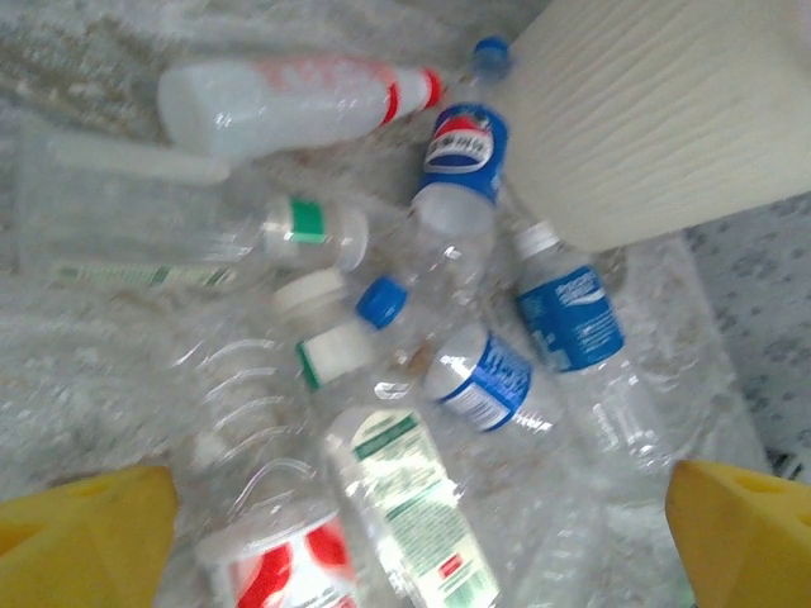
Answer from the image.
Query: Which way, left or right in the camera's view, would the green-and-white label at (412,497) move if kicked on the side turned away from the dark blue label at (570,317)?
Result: right
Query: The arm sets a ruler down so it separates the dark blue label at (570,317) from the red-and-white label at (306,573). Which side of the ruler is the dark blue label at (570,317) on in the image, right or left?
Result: right
